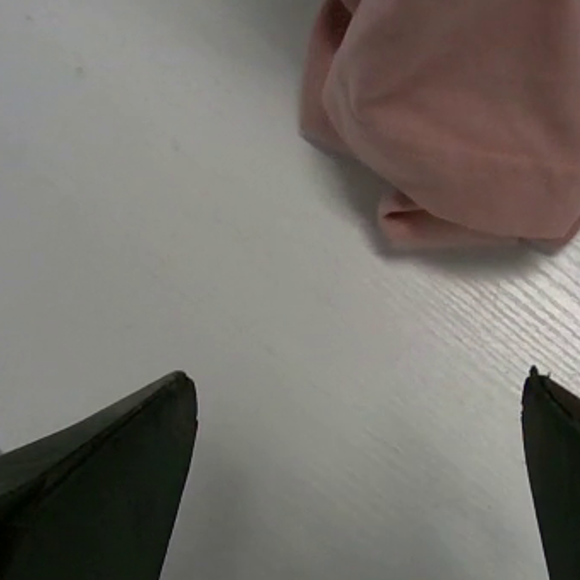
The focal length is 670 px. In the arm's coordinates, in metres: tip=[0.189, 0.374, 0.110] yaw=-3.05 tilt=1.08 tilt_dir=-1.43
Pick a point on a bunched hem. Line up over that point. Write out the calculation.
Bunched hem: at (505, 103)
Going straight down, the gripper lands at: (388, 413)
Error right in the image ≈ 0.040 m
Error up in the image ≈ 0.092 m
Image right, in the arm's axes = (cos(yaw), sin(yaw)) = (cos(-3.05), sin(-3.05)) = (-0.996, -0.091)
Image up, in the arm's axes = (-sin(yaw), cos(yaw)) = (0.091, -0.996)
Move = error right × image right + error up × image up = 0.040 × (-0.996, -0.091) + 0.092 × (0.091, -0.996) = (-0.031, -0.095) m
New position = tip + move = (0.189, 0.374) + (-0.031, -0.095) = (0.158, 0.279) m
Distance to move = √((-0.031)² + (-0.095)²) = 0.100 m
Already lined up (within 0.02 m)? 0.100 ≥ 0.02, so no
